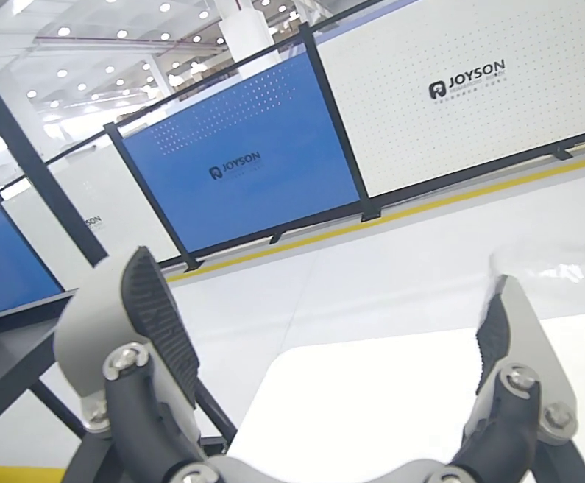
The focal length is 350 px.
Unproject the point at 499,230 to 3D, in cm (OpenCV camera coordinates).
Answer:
(94.9, -5.4, 153.9)

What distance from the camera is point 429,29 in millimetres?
1776

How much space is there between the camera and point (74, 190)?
2.552 meters

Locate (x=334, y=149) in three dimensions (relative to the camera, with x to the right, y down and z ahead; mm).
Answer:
(259, -561, 2148)

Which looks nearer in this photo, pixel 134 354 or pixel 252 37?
pixel 134 354

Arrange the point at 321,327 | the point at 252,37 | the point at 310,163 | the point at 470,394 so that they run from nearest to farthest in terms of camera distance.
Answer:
1. the point at 470,394
2. the point at 321,327
3. the point at 310,163
4. the point at 252,37

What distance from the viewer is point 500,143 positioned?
6.341 feet

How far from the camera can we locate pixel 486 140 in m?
1.945

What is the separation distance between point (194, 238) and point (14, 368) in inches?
93.04

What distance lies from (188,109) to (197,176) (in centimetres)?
41.5

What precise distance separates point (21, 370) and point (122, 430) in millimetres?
377

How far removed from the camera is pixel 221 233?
2594 millimetres

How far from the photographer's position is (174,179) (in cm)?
242.9

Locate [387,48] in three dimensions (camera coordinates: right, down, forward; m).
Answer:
(0.502, -1.028, 1.856)

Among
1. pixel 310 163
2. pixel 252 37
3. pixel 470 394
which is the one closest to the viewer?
pixel 470 394

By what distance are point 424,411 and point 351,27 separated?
6.693ft

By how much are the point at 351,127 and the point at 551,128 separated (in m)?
1.114

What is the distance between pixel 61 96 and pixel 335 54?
16.872 ft

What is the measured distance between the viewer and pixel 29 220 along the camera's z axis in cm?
269.6

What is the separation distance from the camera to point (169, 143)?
2.316 m

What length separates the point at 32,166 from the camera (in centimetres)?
41.6

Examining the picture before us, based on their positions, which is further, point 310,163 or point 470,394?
point 310,163
